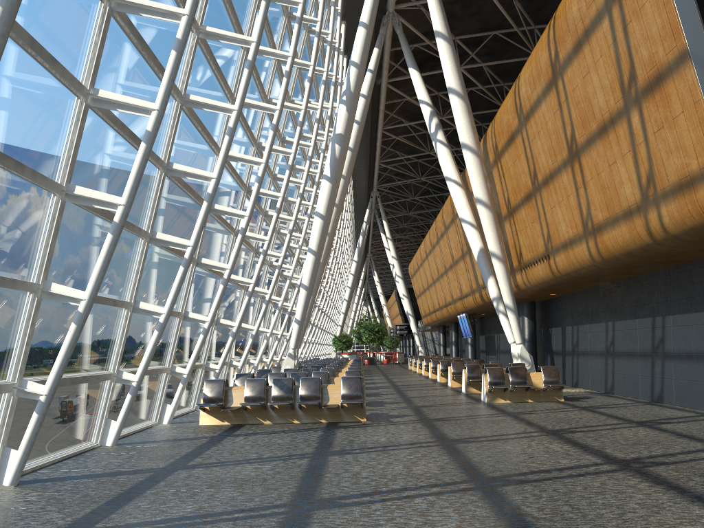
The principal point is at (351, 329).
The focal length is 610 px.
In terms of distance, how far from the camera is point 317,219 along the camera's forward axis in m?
18.8

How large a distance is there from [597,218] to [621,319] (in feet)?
14.9

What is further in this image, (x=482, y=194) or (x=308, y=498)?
(x=482, y=194)

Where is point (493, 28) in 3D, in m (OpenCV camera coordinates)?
(7.21, -15.30, 30.78)

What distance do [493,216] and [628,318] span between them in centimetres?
527

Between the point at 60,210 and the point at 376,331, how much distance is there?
45175mm

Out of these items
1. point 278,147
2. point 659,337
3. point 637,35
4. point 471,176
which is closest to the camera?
point 637,35

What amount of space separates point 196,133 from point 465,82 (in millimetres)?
30249

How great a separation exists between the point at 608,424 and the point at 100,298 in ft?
27.7

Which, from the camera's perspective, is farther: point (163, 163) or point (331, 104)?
point (331, 104)

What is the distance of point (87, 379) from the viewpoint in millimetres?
8427

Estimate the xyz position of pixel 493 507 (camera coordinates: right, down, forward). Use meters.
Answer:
(1.24, 1.55, 5.28)

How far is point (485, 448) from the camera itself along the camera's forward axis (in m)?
8.33

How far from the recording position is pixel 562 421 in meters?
11.0

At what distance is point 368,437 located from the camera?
31.5 ft

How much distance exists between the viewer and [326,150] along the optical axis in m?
28.6

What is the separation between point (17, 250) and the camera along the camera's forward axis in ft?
20.6

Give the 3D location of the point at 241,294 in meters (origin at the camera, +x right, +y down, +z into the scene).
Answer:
(-3.17, -1.01, 17.40)

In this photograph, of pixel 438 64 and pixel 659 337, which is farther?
pixel 438 64

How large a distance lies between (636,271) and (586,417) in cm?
435

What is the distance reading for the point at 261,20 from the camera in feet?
31.2

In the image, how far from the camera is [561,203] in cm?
1396

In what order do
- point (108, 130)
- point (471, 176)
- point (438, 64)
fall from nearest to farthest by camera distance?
point (108, 130)
point (471, 176)
point (438, 64)
